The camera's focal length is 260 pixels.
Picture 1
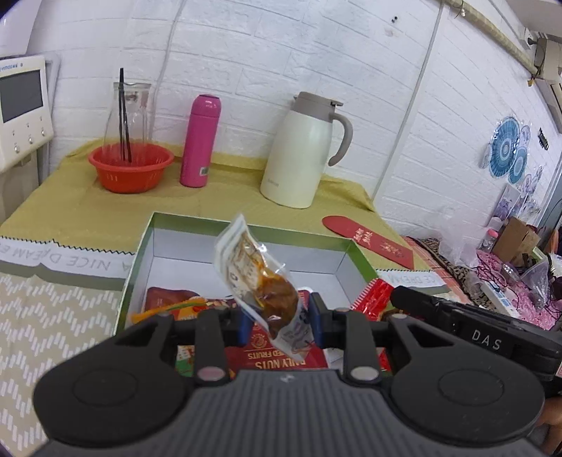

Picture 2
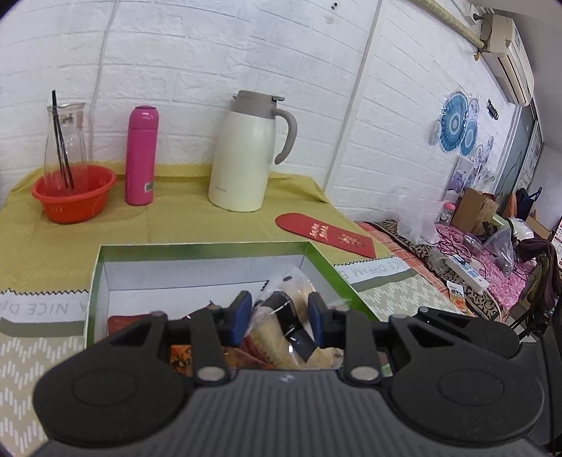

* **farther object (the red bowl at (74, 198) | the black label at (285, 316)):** The red bowl
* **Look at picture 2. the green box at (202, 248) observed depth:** 30.0 cm
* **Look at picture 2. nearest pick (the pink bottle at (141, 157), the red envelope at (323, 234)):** The pink bottle
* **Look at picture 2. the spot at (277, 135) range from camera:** 65.5 cm
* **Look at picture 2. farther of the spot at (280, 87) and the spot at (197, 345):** The spot at (280, 87)
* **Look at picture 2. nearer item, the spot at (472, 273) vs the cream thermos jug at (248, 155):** The cream thermos jug at (248, 155)
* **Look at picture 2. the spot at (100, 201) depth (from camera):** 38.8 cm
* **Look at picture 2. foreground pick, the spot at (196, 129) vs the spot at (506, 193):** The spot at (196, 129)
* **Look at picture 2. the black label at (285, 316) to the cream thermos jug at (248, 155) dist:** 44.2 cm
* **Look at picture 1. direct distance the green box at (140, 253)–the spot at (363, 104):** 65.1 cm
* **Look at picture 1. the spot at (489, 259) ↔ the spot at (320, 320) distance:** 141.1 cm
